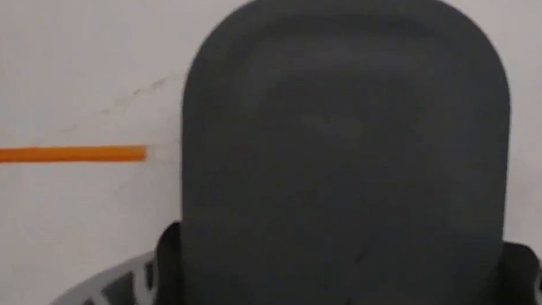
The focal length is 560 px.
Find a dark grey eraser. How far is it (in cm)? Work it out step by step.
Position in the image: (344, 277)
Endpoints: (184, 283), (494, 287)
Apparent size = sqrt((494 - 184)**2 + (287 - 283)**2) = 310 px
Real size ~ 5.7 cm
Distance = focal length * real size / apparent size = 560 * 5.7 / 310 = 10.3 cm
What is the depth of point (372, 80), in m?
0.094
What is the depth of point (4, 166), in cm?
10.7
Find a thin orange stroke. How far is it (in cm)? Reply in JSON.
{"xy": [3, 155], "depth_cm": 10.7}
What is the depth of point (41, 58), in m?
0.105
